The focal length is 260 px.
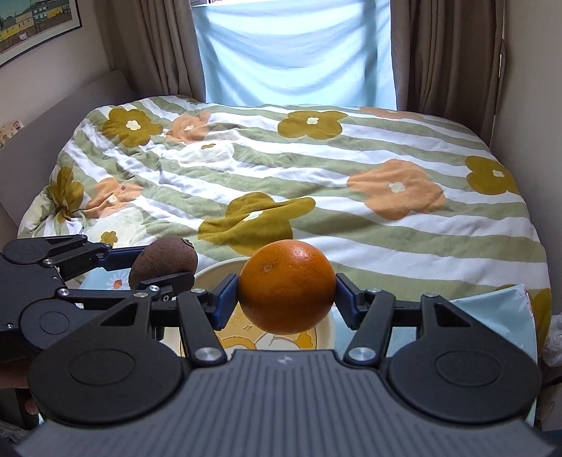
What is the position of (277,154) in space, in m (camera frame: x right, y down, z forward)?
(-0.022, -0.210, 0.867)

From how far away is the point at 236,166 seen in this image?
864 mm

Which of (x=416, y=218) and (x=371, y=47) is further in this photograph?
(x=371, y=47)

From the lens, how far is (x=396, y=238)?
1.863ft

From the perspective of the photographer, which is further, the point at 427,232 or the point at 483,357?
the point at 427,232

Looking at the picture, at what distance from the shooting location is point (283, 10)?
1.039 m

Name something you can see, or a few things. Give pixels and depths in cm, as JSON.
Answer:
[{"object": "bowl", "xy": [326, 334], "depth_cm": 24.4}, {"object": "kiwi", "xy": [163, 258], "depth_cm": 18.3}, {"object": "blue sheet", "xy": [298, 53], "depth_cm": 119.5}]

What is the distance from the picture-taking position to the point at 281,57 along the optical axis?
1228 mm

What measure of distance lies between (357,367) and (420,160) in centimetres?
85.7

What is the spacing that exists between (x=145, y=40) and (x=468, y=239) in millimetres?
1715

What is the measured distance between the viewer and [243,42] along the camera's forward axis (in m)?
1.206

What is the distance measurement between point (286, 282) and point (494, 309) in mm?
319

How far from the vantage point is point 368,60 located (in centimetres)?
113.8

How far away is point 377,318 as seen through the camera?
7.5 centimetres

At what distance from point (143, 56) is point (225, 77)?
53.9cm

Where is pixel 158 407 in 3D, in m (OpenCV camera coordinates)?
(-0.025, 0.038, 0.037)

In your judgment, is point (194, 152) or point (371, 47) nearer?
point (194, 152)

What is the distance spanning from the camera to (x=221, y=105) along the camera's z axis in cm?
118.1
